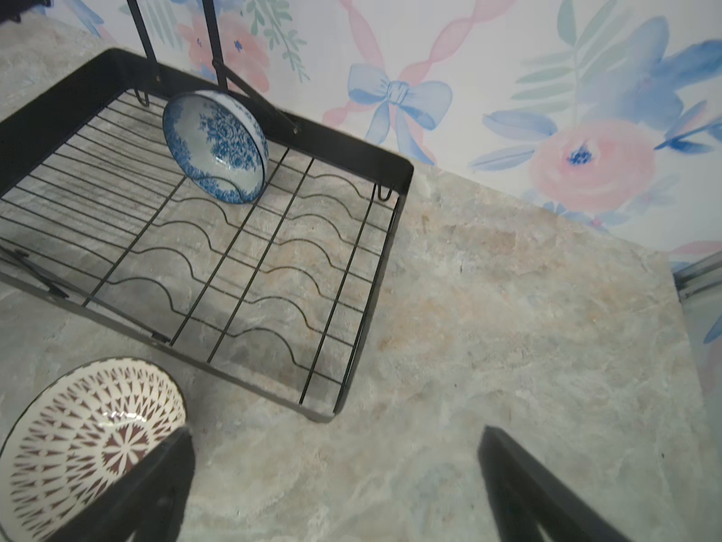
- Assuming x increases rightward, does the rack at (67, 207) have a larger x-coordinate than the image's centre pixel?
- no
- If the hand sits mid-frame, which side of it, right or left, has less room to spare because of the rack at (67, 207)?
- left
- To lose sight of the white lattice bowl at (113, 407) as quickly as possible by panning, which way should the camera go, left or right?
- right
